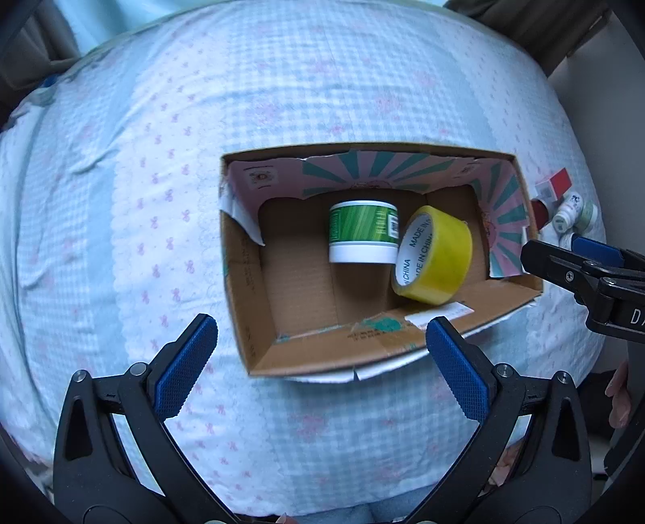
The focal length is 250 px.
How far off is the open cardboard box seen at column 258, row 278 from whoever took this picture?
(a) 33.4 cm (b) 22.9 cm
(b)
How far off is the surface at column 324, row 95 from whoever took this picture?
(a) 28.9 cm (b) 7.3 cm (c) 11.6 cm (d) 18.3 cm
(a)
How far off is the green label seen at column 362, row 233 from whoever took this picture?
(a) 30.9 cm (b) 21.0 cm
(b)
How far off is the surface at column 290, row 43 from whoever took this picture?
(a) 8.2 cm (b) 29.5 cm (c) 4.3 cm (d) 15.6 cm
(b)
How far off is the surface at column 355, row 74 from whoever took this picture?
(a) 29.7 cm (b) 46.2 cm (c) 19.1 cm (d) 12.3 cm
(a)
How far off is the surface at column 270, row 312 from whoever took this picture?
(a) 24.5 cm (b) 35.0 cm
(a)
